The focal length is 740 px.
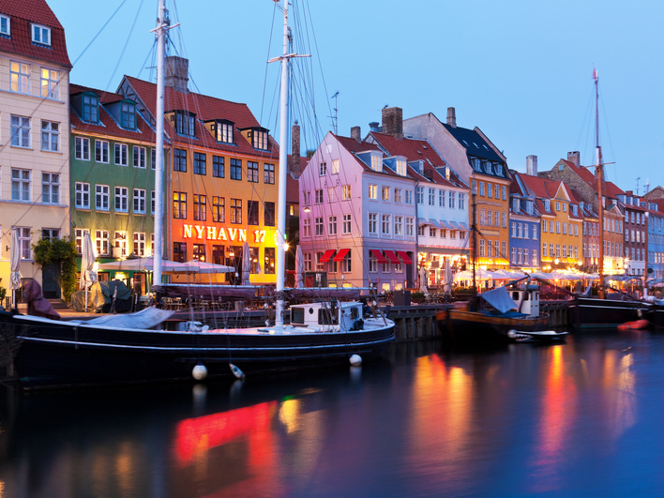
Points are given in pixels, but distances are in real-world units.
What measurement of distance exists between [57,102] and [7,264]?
875 cm

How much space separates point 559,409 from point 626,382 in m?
6.47

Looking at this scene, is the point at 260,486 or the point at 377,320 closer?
the point at 260,486

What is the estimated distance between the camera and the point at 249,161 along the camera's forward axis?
156ft

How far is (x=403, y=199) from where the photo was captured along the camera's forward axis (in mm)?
56718

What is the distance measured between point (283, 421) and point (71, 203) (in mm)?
23731

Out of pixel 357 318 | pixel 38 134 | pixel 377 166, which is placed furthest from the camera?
pixel 377 166

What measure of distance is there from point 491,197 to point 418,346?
3099cm

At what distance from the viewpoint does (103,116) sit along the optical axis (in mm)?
41390

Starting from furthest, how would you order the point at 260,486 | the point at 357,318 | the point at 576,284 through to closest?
the point at 576,284, the point at 357,318, the point at 260,486

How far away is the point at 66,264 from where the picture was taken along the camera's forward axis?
37.4 meters

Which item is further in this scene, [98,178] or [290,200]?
[290,200]

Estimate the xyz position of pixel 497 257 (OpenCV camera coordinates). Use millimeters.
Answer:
(14815, 755, 66190)

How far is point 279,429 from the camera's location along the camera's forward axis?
18.7 meters

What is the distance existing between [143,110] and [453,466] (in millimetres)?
34669

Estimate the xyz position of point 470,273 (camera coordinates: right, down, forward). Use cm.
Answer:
(894, 158, 4781)

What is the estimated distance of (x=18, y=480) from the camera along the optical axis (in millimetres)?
14173

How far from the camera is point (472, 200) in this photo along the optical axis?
209 feet

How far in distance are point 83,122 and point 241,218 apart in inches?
446

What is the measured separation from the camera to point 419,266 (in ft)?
189

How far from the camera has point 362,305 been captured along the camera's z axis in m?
29.6

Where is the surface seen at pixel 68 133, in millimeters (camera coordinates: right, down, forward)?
(-13581, -5957, 38616)

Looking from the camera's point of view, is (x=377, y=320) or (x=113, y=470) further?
(x=377, y=320)
